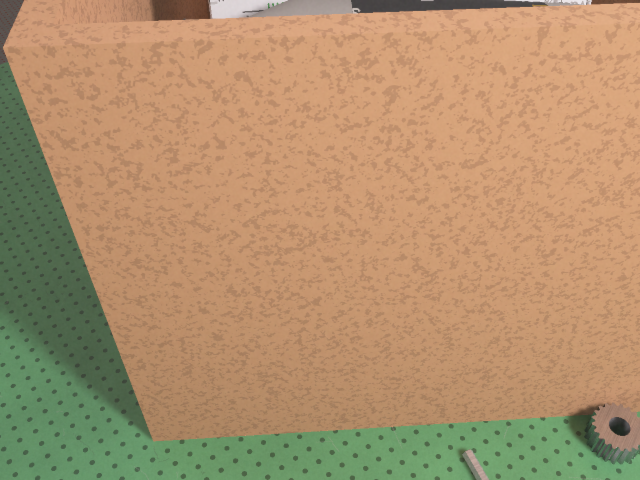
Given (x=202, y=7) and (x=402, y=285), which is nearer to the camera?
(x=402, y=285)

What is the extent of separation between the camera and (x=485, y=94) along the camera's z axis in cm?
20.4

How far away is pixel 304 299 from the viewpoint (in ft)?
0.885

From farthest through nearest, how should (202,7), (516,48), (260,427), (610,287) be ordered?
(202,7) → (260,427) → (610,287) → (516,48)

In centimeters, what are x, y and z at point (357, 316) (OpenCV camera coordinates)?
(1.5, 3.1, 28.0)

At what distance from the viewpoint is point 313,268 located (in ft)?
0.842

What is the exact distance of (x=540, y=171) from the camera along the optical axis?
0.228m

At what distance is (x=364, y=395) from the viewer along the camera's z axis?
32.5cm

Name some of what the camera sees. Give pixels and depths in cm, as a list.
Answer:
- gear (608, 439): 32.9 cm

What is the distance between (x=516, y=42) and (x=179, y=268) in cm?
13.7

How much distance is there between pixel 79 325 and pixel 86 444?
7.5 cm

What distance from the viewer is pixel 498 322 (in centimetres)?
28.9

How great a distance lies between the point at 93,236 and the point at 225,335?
0.238 feet

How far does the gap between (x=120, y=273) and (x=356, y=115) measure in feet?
0.348

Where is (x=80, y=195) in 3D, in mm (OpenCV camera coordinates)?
(-77, -14, 223)

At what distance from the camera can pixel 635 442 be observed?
0.328 meters

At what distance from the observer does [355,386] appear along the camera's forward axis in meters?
0.319

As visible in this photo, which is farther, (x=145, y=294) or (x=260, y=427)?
(x=260, y=427)
